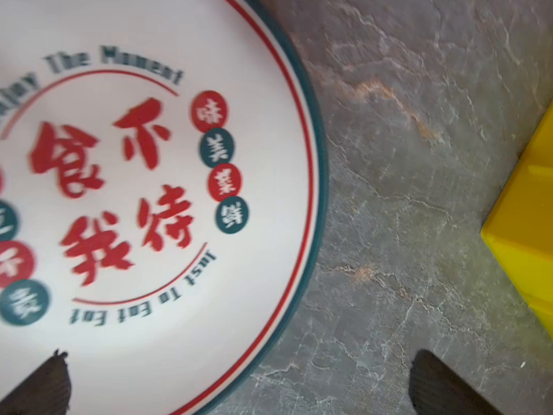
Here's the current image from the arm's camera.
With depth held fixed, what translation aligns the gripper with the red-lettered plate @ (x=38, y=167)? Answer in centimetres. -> Left 8.0 centimetres and up 2.8 centimetres.
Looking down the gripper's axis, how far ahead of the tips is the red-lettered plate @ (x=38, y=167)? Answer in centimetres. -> 6.3 centimetres.
